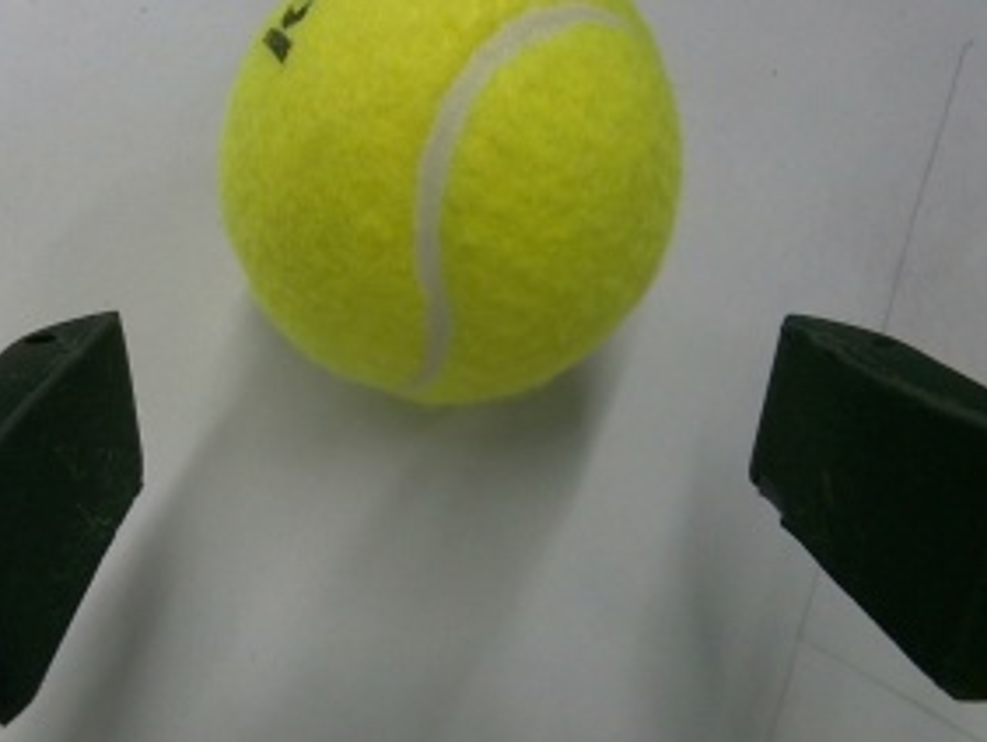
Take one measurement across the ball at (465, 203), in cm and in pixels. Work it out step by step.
Actual size ≈ 5.9 cm
Edge pixels: (225, 203), (673, 203)
Apparent size = 673 - 225 = 448 px
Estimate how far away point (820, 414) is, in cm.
7.6
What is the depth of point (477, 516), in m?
0.128
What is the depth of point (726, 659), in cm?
12.4
